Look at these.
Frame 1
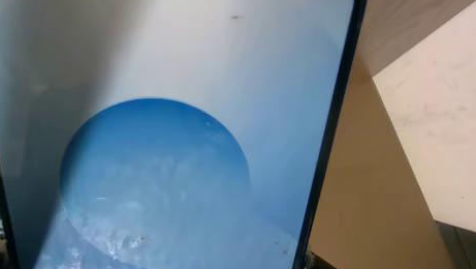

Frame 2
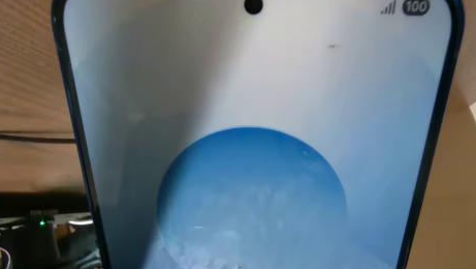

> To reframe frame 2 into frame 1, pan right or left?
right
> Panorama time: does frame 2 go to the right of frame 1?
no
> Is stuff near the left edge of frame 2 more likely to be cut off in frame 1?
yes
